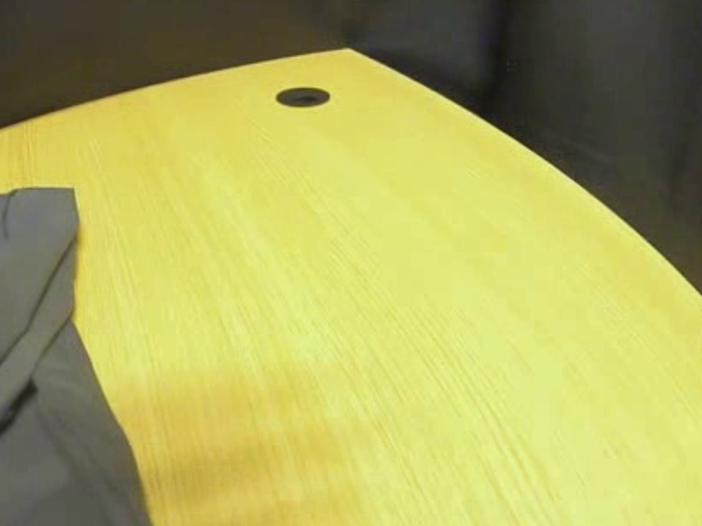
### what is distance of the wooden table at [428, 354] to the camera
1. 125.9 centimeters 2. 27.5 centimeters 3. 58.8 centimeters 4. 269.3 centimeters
2

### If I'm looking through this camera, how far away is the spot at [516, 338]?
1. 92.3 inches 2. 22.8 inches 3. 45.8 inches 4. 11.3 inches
4

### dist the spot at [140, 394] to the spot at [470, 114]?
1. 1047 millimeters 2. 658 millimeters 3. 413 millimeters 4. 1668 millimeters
3

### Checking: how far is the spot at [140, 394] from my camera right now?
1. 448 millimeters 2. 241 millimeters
2

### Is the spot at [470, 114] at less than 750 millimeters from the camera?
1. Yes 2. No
1

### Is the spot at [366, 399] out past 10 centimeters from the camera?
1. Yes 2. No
1

